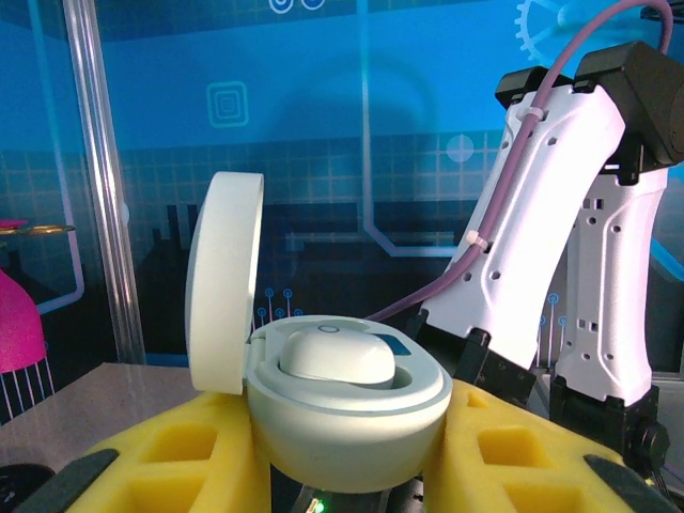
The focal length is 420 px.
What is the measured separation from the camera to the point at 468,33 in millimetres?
636

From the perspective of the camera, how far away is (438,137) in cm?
67.4

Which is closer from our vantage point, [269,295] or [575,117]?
[575,117]

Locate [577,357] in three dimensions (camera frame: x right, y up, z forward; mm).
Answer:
(210, -90, 367)

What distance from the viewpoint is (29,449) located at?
0.554 m

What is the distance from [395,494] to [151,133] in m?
0.758

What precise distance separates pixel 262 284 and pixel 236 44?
0.426 meters

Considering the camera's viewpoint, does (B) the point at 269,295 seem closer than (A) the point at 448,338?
No

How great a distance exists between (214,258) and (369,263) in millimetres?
670

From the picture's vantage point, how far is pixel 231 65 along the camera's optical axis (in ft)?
2.352

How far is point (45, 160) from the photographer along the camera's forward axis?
2.251 ft

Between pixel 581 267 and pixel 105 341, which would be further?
pixel 105 341

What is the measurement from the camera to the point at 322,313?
77.4cm

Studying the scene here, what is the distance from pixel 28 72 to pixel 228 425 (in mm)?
825

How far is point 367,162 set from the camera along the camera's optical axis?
704mm

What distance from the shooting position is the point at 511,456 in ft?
0.240

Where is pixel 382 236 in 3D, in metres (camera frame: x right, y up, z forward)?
(0.070, 0.033, 0.723)

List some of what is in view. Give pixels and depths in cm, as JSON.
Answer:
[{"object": "open charging case", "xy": [347, 422], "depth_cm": 6.9}]
